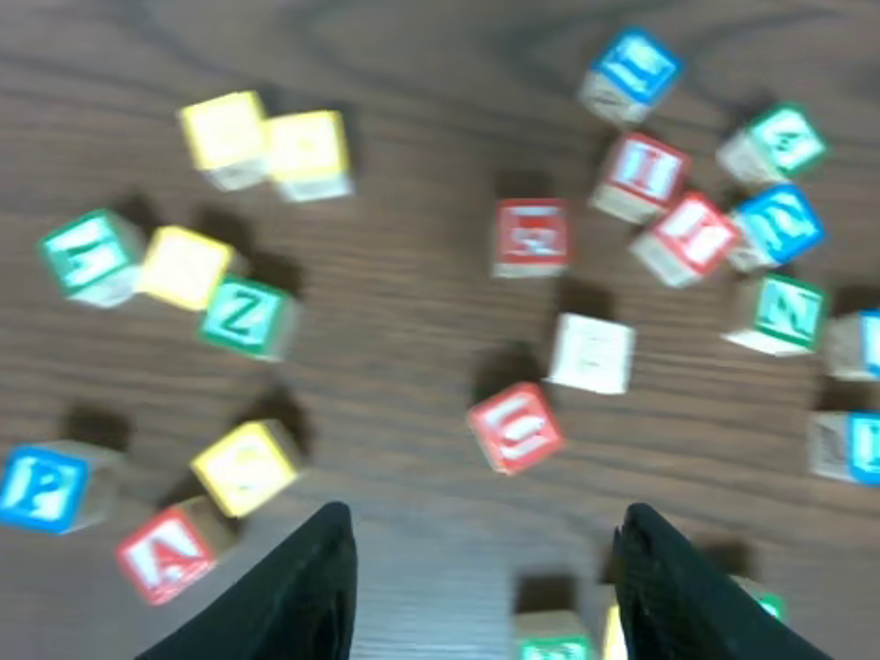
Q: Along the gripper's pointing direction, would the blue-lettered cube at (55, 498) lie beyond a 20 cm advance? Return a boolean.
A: false
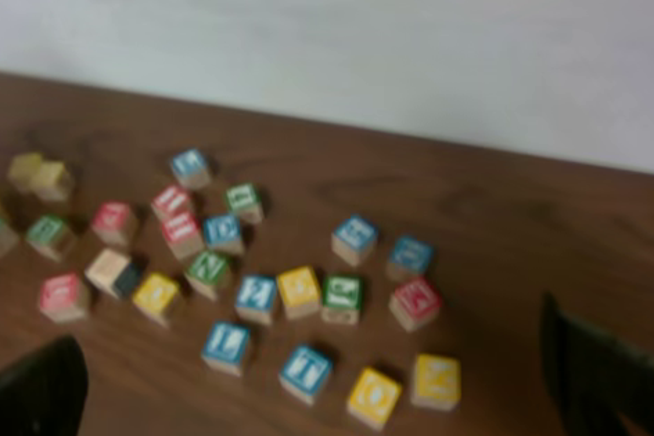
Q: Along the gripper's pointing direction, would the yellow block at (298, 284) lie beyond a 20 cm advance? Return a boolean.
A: true
